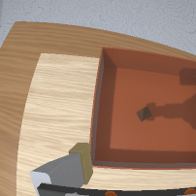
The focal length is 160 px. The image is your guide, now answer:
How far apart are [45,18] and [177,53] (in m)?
1.281

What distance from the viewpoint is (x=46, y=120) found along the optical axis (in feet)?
1.148

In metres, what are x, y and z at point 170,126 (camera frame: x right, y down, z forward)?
(0.155, 0.061, 0.321)

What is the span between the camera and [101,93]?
35.3cm

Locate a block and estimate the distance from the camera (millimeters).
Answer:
[144,113], 312 millimeters

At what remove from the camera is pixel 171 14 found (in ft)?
4.004

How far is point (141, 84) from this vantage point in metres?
0.352

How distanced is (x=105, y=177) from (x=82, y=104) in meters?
0.162

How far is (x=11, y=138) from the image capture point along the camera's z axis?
34.7 cm

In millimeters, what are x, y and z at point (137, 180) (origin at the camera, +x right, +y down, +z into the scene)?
(75, 172, 299)

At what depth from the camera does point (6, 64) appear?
0.403m

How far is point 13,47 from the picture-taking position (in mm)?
416

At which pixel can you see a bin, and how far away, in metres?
[170,103], 0.335 metres

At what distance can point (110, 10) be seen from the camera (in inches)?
49.38
